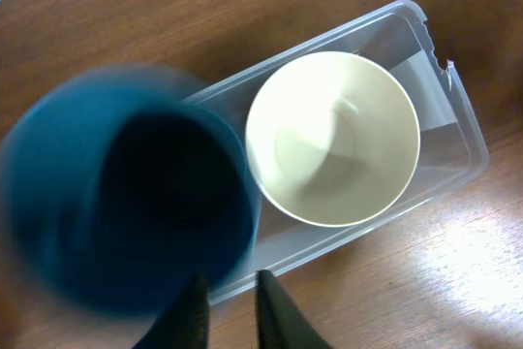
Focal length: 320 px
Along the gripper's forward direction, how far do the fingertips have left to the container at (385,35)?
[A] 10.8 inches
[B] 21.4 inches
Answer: A
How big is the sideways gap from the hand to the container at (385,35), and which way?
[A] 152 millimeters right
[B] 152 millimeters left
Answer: A
